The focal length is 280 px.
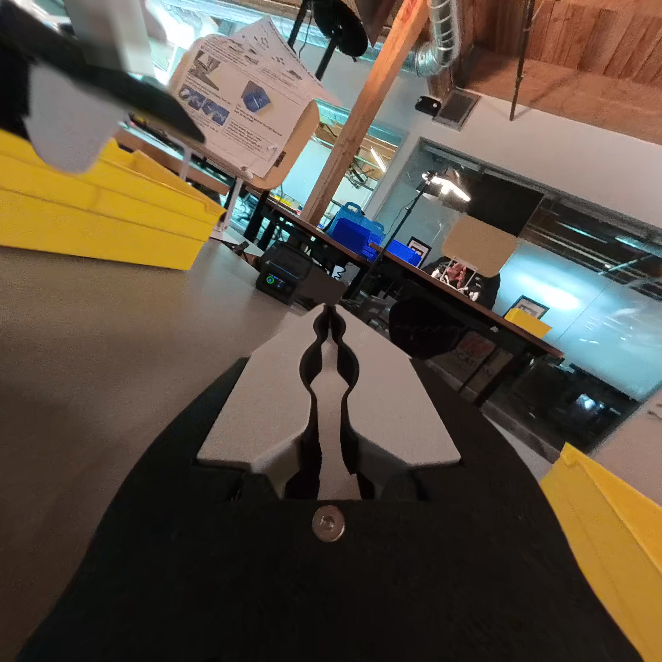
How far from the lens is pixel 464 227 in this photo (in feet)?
5.064

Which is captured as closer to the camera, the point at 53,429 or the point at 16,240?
the point at 53,429

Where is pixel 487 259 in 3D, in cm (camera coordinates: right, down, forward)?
(84.8, -38.6, 150.7)

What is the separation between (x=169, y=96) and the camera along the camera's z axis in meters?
0.148

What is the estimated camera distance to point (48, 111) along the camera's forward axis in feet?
0.440

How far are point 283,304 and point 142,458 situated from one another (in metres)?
0.449

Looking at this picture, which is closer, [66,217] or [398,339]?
[66,217]

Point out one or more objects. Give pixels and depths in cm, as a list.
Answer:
- green light [270,280]: 49.6 cm
- yellow bin [100,218]: 27.5 cm
- stand [247,107]: 62.3 cm

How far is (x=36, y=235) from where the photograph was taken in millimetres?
247

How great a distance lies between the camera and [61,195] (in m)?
0.241

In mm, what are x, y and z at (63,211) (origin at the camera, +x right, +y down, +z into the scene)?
(-239, -107, 248)

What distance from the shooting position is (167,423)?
17.9cm

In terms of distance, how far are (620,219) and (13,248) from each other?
4.392m

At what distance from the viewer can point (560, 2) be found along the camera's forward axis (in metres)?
2.440

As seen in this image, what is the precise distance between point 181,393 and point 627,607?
27.2 cm

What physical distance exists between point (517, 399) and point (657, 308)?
1.609 m

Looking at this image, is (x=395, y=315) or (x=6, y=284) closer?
(x=6, y=284)

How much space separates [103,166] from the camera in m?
0.247
